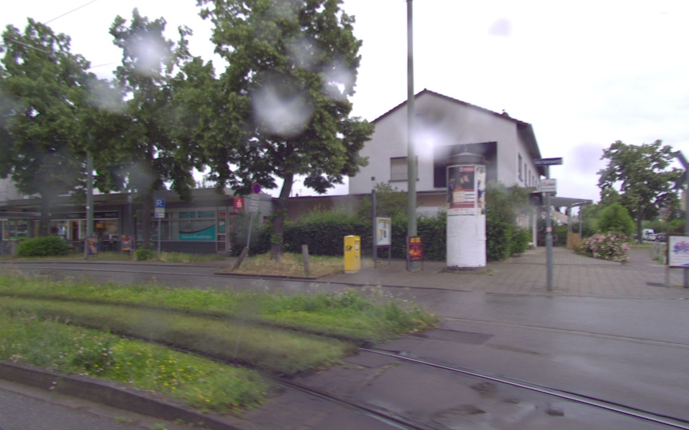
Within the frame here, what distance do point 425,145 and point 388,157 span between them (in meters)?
2.40

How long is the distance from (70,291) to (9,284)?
2.77 metres

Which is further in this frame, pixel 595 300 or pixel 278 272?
pixel 278 272

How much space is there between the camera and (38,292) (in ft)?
34.9

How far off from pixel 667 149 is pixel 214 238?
5024cm

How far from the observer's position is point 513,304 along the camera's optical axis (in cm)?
951

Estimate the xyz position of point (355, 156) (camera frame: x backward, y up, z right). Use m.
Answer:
(-19.79, 2.49, 0.49)

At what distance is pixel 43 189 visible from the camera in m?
25.2

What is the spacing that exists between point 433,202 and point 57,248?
21.8 meters

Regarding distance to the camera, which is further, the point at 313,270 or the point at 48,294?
the point at 313,270

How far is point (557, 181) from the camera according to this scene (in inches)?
467

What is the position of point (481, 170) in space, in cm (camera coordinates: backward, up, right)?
(-1559, 154, 485)

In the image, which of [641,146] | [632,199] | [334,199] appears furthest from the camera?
[641,146]

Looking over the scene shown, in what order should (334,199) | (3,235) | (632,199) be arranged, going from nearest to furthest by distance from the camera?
(334,199)
(3,235)
(632,199)

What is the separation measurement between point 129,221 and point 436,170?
18192 mm

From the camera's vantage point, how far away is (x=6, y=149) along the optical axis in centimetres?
2492

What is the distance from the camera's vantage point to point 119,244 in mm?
31906

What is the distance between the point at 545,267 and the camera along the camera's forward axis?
1726cm

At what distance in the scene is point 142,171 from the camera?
70.7ft

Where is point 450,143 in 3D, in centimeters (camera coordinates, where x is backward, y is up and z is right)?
(-2518, 396, 604)

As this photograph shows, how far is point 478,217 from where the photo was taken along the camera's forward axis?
15.4 metres

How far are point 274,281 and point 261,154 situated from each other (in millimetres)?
8805

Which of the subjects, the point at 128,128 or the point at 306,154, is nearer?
the point at 306,154
